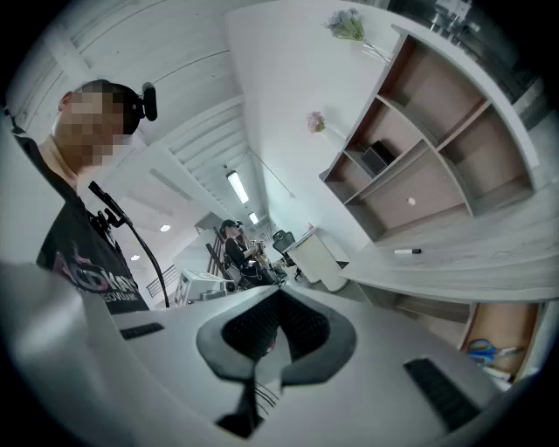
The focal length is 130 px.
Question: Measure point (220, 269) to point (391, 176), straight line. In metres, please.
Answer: Just about 4.096 m.

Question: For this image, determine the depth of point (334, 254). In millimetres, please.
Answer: The depth is 1712 mm.

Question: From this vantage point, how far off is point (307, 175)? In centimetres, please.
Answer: Point (307, 175) sits about 118.8 cm away.

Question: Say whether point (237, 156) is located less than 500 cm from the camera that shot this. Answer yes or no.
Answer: Yes

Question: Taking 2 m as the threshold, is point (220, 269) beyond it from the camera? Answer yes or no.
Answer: Yes

